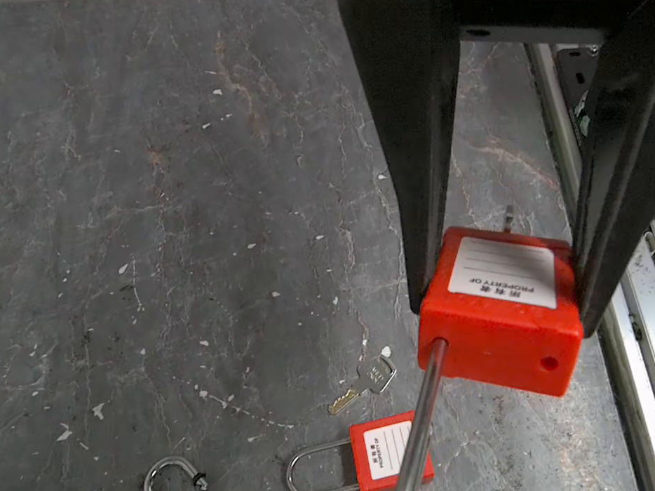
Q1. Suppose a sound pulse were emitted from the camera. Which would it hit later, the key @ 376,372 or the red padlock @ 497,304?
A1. the key

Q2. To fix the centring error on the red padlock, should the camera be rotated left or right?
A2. right

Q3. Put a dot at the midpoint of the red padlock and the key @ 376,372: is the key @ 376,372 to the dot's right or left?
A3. left

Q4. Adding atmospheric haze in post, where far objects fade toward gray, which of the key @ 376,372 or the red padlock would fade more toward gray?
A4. the key

